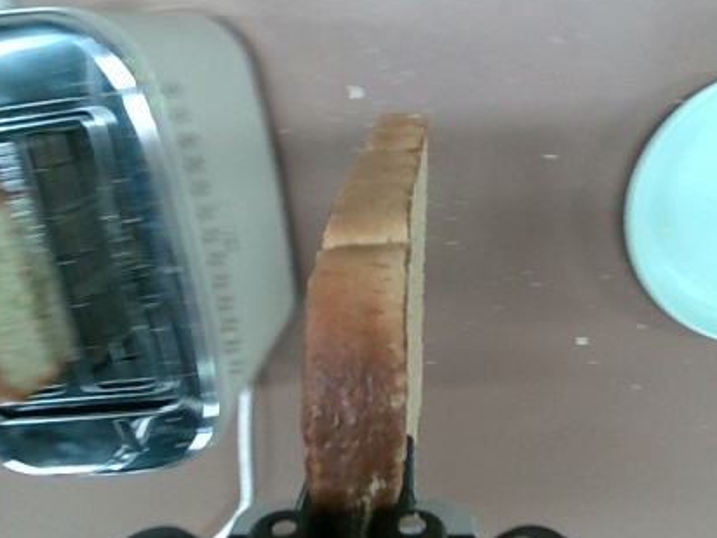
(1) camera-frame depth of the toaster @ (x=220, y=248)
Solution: Close to 362 mm.
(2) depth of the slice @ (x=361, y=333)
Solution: Close to 116 mm.
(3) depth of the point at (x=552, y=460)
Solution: Close to 553 mm.
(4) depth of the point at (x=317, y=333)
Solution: Close to 118 mm.
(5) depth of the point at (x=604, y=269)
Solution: Close to 491 mm.
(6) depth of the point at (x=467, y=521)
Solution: Close to 137 mm.
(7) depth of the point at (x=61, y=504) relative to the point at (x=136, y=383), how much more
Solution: About 280 mm further away.
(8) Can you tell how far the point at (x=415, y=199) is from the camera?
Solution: Its depth is about 153 mm.
